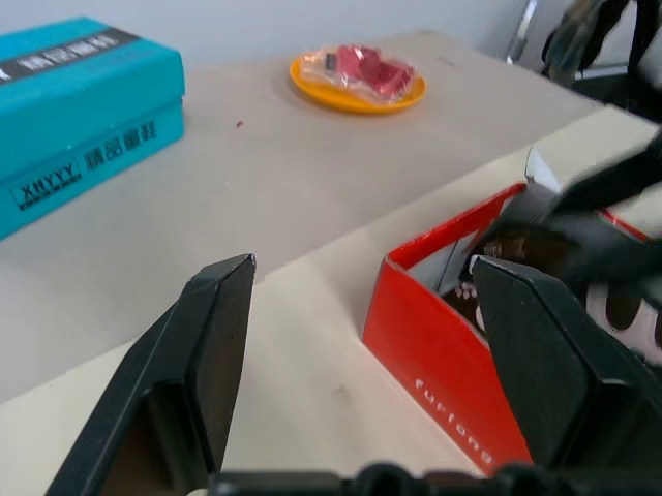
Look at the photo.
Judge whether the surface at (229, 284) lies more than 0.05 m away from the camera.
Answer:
yes
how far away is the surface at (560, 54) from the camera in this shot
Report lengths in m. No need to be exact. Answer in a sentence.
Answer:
The z-distance from the camera to the surface at (560, 54) is 1.06 m.
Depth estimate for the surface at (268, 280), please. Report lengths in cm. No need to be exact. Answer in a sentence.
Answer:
The camera is separated from the surface at (268, 280) by 31 cm.
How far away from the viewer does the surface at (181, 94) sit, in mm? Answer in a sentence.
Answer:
The range from the camera to the surface at (181, 94) is 402 mm.
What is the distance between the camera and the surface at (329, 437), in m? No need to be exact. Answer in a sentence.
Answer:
The surface at (329, 437) is at a depth of 0.23 m.
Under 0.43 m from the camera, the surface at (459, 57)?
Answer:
no
